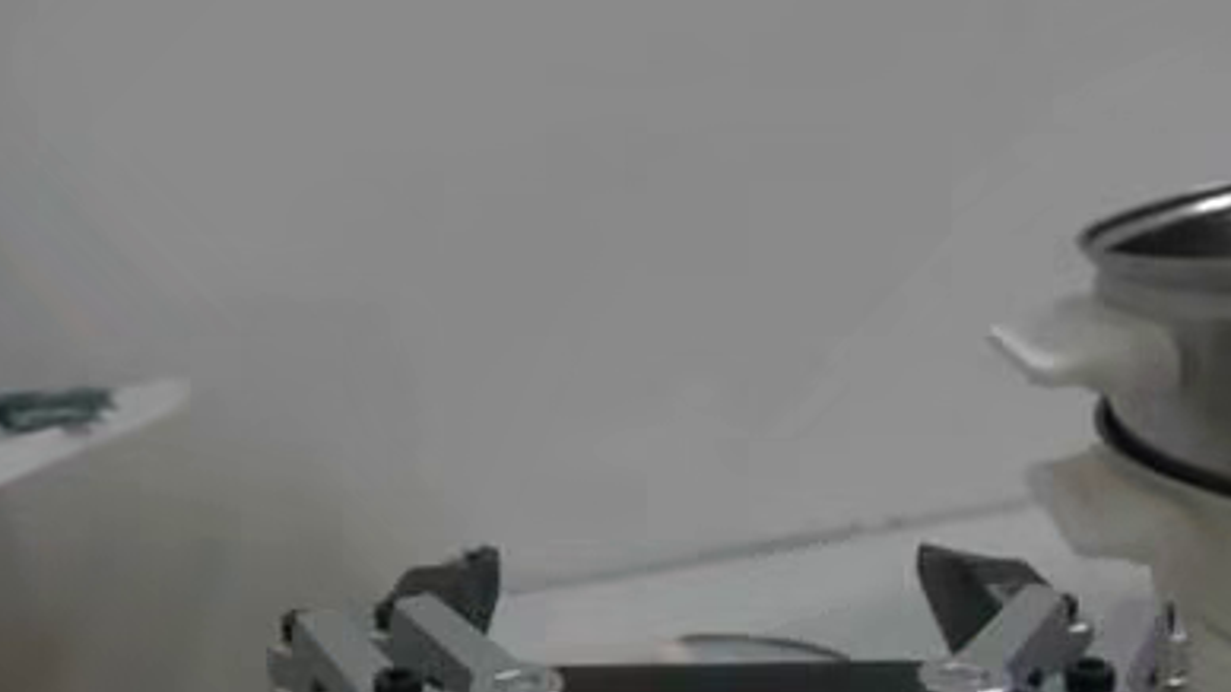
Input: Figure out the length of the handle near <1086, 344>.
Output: 2.5 in
